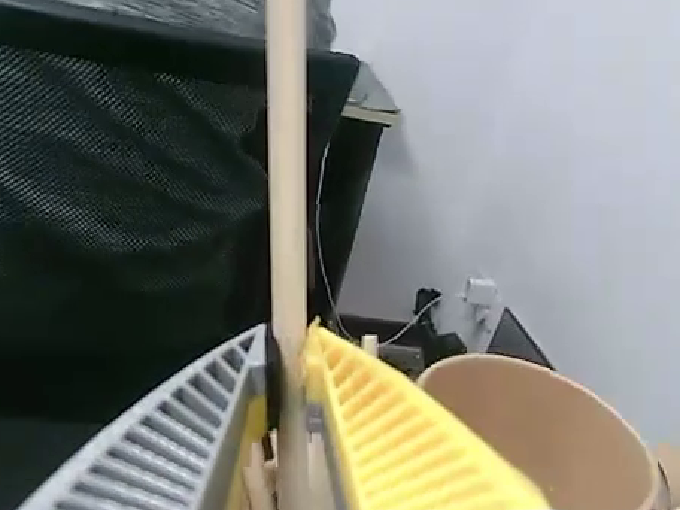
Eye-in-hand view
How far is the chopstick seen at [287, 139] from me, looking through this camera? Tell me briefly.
Close to 12.8 cm.
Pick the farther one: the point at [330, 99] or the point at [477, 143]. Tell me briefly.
The point at [477, 143] is deeper.
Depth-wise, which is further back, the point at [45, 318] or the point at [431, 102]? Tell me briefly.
I'd go with the point at [431, 102].
